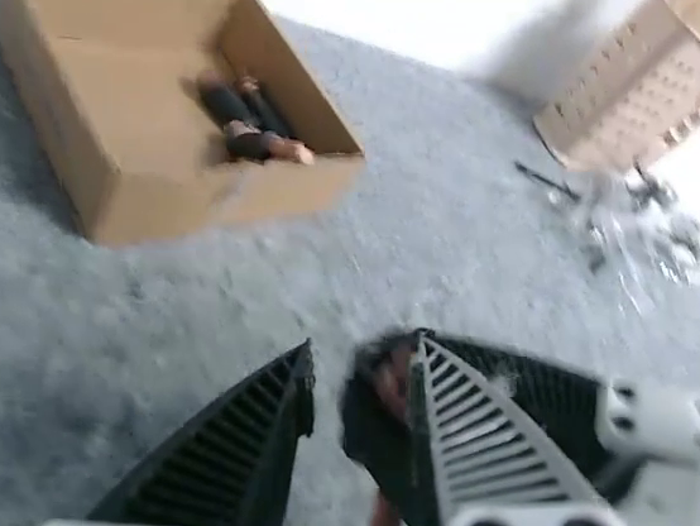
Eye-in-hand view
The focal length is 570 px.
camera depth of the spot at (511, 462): 87 millimeters.
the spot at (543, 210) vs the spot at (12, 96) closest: The spot at (12, 96).
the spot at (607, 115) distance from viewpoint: 561 millimeters.
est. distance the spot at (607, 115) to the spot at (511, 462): 552 millimeters.
